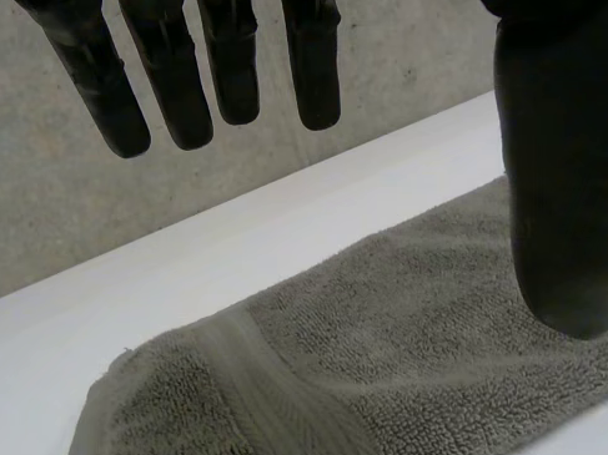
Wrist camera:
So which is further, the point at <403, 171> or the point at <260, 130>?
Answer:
the point at <260, 130>
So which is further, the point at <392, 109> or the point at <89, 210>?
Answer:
the point at <392, 109>
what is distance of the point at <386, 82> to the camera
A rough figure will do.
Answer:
approximately 0.76 m
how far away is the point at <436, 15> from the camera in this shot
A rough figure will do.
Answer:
approximately 0.77 m
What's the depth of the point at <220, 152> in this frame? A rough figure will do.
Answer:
approximately 0.67 m
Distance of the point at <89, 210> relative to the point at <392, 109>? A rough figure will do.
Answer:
approximately 0.46 m
